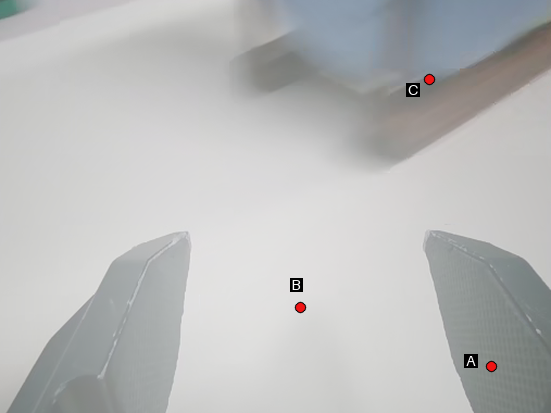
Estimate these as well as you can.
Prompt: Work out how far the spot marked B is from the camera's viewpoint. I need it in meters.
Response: About 0.135 metres from the camera.

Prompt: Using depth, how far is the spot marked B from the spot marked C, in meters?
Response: It comes to 0.142 metres.

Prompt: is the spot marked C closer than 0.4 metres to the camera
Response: yes

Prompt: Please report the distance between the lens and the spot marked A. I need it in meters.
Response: I'd estimate 0.074 metres.

